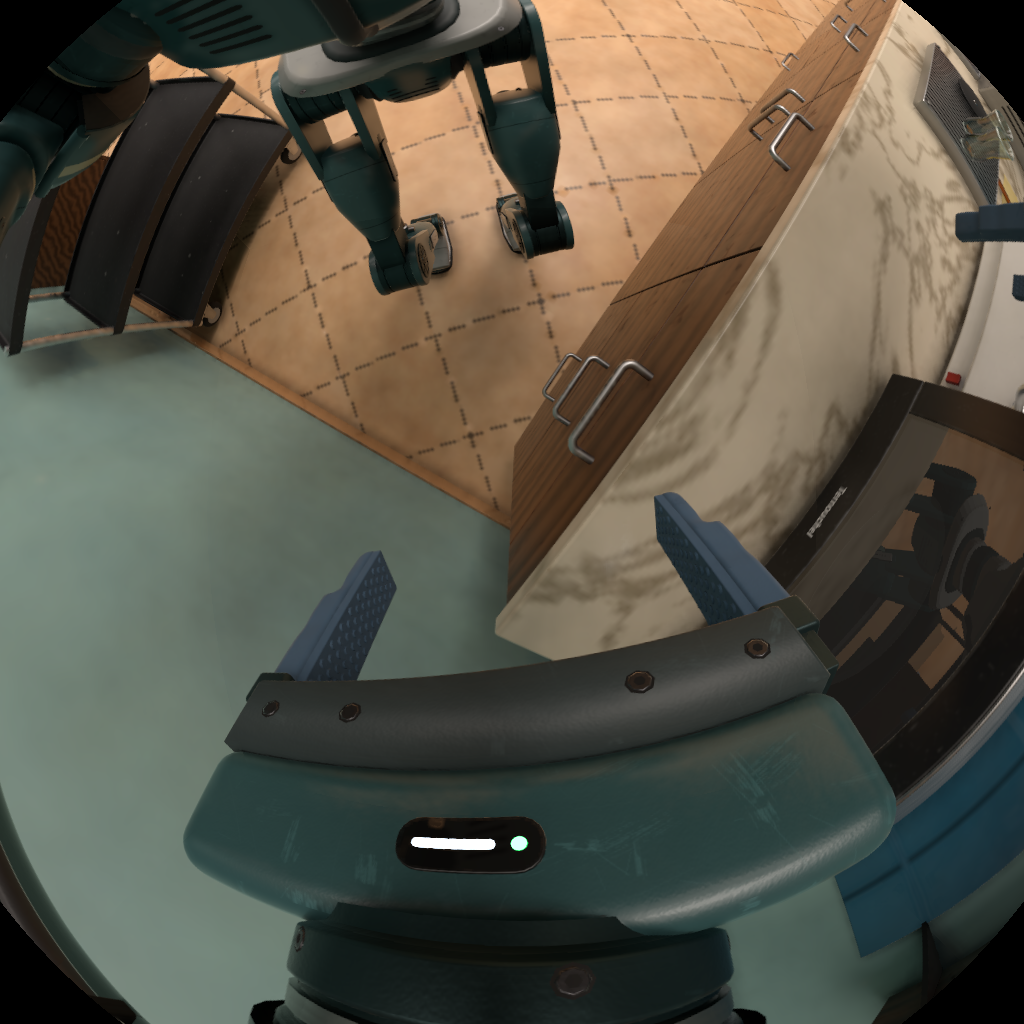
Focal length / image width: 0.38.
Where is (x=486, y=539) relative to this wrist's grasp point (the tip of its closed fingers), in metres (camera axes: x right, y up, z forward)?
(-0.077, -0.067, 0.977)

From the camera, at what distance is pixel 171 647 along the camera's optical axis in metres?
0.35

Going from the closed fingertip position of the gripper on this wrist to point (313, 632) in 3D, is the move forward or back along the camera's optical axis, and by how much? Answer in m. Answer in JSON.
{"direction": "back", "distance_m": 0.046}

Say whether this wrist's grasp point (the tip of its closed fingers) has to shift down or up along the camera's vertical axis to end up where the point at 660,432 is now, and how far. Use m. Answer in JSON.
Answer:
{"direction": "up", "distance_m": 0.081}

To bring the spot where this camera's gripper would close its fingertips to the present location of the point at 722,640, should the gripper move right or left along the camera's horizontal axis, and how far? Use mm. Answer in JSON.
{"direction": "right", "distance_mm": 33}

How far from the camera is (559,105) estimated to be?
29.27 inches

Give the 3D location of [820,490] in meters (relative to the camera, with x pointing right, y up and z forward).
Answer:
(0.334, 0.023, 0.327)

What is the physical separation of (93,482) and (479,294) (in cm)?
109.5

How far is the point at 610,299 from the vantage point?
3.394 ft

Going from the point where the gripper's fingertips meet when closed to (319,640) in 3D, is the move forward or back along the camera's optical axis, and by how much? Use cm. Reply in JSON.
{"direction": "back", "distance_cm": 4.9}

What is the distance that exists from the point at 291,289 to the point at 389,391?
526 mm

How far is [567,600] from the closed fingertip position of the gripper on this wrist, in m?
0.25

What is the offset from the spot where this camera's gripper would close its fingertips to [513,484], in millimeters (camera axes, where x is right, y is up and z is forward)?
(1, 71, 665)

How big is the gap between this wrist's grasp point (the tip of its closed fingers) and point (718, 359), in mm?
261

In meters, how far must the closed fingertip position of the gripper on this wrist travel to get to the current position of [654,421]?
0.22

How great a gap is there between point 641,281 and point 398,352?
0.75 m

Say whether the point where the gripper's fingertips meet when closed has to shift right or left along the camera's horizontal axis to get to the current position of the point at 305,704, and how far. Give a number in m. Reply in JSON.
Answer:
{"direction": "left", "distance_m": 0.043}

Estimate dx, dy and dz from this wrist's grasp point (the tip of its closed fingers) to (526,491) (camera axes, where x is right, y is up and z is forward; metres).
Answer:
(0.023, 0.049, 0.519)

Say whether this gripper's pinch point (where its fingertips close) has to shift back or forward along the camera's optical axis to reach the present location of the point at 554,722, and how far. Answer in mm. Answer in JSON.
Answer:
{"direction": "back", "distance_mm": 101}

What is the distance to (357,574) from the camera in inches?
5.39
